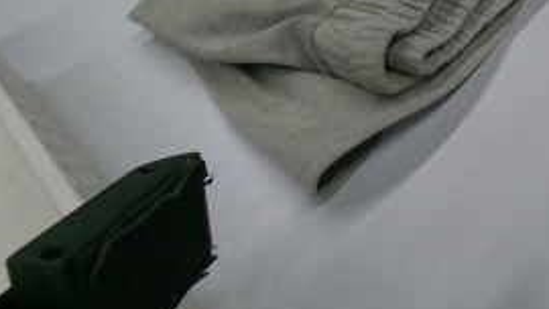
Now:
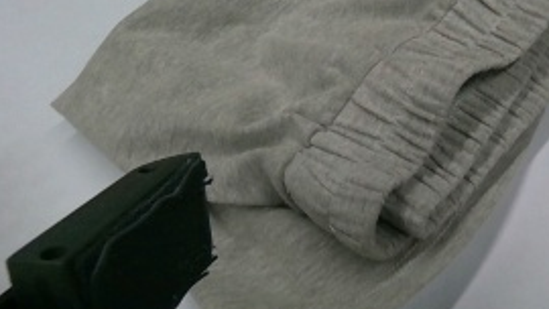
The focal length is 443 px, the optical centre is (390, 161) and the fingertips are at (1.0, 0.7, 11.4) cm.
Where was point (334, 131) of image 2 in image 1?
[351, 7]
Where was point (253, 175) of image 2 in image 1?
[290, 40]
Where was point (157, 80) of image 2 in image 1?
out of view
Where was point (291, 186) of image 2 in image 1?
[319, 41]
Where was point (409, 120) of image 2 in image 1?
out of view
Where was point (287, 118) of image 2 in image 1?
[315, 0]
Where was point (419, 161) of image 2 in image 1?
[418, 18]
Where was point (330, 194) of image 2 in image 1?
[349, 40]
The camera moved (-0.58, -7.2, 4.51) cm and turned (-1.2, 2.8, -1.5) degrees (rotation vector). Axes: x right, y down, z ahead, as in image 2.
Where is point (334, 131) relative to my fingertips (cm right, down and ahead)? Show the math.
Same point in image 1: (351, 7)
Lens distortion: small
Without the rotation = (351, 7) rotated by (1.2, -2.8, 1.5) degrees = (333, -6)
Parallax in y = -6 - 131 = -137 px
Pixels from centre = -6 - 161 = -167 px
Depth = (focal length * move down - pixels from centre * move ahead) / parallax = (443 * (-7.2) - (-167) * 4.51) / (-137) = (-3189.6 - (-753.17)) / (-137) = -2436.43 / (-137) = 17.8 cm
Right of the camera = (x - centre x) * depth / focal length = (334 - 390) * 17.8 / 443 = -2.3 cm
Down from the camera = (y - centre y) * depth / focal length = (131 - 161) * 17.8 / 443 = -1.2 cm
Offset = (right, down, depth) - fingertips = (-2.3, -1.2, 17.8) - (1.0, 0.7, 11.4) = (-3.3, -1.9, 6.4) cm
Is that point where the fingertips would close? no
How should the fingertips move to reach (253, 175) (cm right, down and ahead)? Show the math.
Same point in image 1: (290, 40)
Lens distortion: small
Without the rotation = (290, 40) rotated by (1.2, -2.8, 1.5) degrees = (270, 26)
Parallax in y = 26 - 175 = -149 px
Pixels from centre = 26 - 161 = -135 px
Depth = (focal length * move down - pixels from centre * move ahead) / parallax = (443 * (-7.2) - (-135) * 4.51) / (-149) = (-3189.6 - (-608.85)) / (-149) = -2580.75 / (-149) = 17.3 cm
Right of the camera = (x - centre x) * depth / focal length = (253 - 390) * 17.3 / 443 = -5.4 cm
Down from the camera = (y - centre y) * depth / focal length = (175 - 161) * 17.3 / 443 = 0.5 cm
Offset = (right, down, depth) - fingertips = (-5.4, 0.5, 17.3) - (1.0, 0.7, 11.4) = (-6.4, -0.2, 5.9) cm
Is that point where the fingertips would close? no
